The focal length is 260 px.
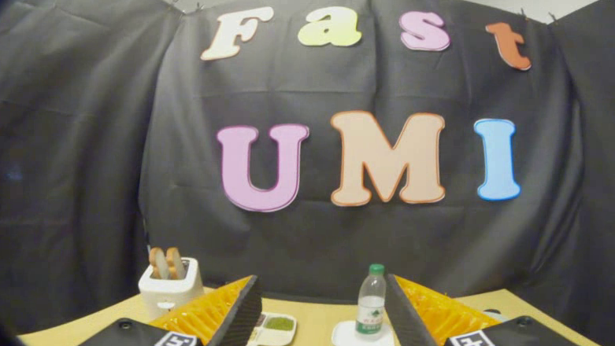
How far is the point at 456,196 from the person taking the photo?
688 millimetres

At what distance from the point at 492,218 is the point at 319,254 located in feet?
1.875

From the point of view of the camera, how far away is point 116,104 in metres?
0.762

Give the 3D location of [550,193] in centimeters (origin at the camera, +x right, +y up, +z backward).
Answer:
(85.4, -8.0, -60.3)

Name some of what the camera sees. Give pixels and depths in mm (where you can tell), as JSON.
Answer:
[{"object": "white toaster", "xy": [171, 285], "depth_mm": 430}, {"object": "small white tray", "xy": [272, 336], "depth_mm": 473}, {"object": "water bottle", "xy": [372, 305]}, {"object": "white coaster", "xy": [356, 343], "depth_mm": 452}]

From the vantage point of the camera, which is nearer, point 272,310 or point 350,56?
point 272,310

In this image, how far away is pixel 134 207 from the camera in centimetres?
84.1

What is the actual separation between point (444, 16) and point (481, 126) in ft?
1.857

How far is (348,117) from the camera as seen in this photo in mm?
773

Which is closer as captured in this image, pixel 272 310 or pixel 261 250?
pixel 272 310

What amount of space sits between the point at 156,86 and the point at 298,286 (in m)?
1.076

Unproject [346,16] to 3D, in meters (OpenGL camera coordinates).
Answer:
(0.135, 0.699, -0.815)

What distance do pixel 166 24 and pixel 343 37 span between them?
0.892 metres

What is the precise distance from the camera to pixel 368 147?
2.471ft

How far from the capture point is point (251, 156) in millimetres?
819

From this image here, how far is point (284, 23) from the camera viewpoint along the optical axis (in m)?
0.857

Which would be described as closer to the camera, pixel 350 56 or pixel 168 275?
pixel 168 275

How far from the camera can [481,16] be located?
713 millimetres
